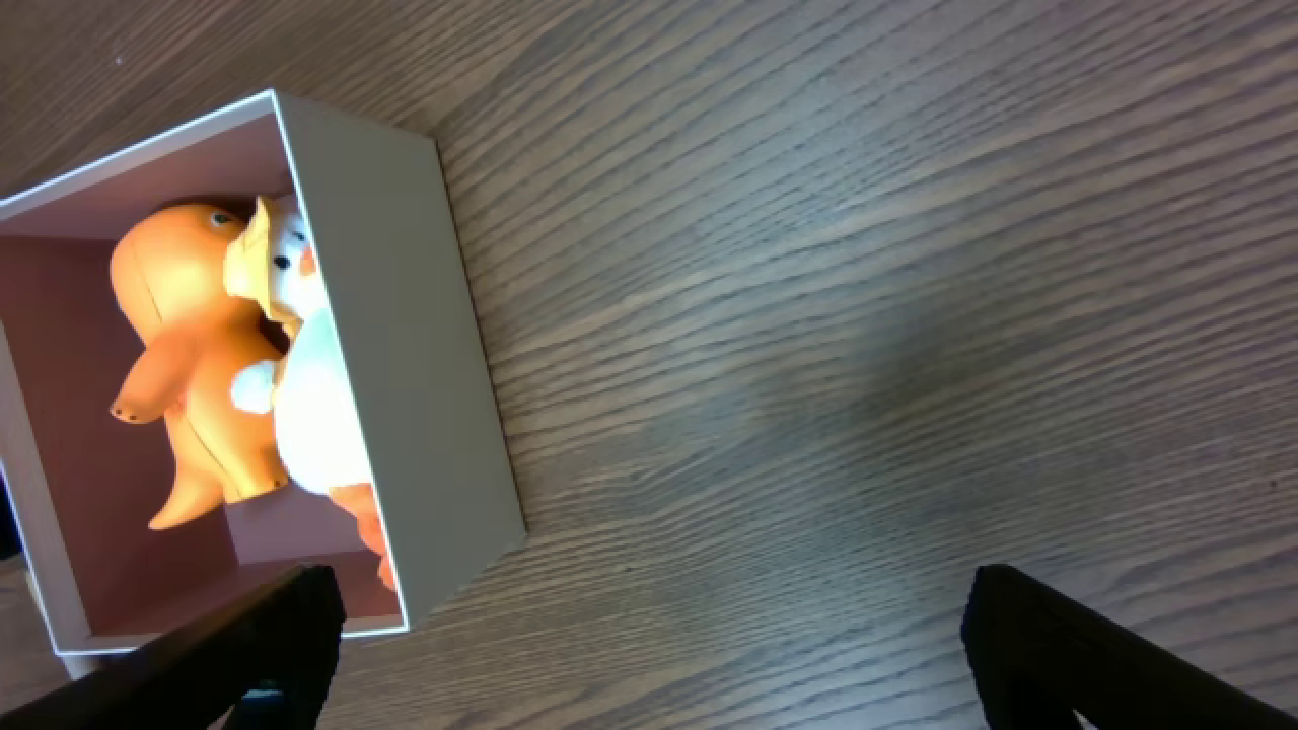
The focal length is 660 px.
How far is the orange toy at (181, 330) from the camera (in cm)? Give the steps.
Actual size ~ 13.0 cm
Endpoints: (150, 215), (227, 501)
Size in the image = sqrt((227 - 150)**2 + (501 - 215)**2) = 296 px
Distance from the camera = focal length * actual size / size in the image = 660 * 13.0 / 296 = 29.0 cm
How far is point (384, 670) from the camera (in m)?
0.35
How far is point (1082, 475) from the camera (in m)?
0.24
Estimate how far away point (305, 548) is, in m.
0.36
